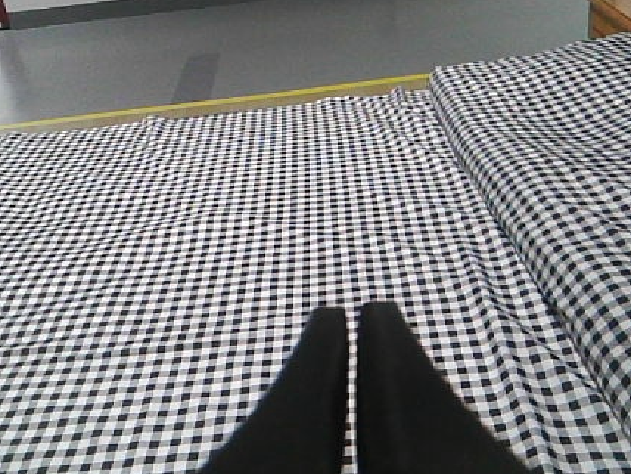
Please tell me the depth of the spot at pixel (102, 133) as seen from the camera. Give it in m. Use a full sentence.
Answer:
The distance from the camera to the spot at pixel (102, 133) is 1.55 m.
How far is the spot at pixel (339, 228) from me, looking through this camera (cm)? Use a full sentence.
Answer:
Looking through the camera, the spot at pixel (339, 228) is about 98 cm away.
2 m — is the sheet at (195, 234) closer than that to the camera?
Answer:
Yes.
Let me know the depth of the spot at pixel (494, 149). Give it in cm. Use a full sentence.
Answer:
The z-distance from the camera to the spot at pixel (494, 149) is 107 cm.
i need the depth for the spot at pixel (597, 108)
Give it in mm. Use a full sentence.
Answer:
Along the camera's viewing axis, the spot at pixel (597, 108) is 1155 mm out.
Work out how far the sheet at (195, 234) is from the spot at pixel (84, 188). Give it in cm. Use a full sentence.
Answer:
The real-world distance between the sheet at (195, 234) and the spot at pixel (84, 188) is approximately 32 cm.
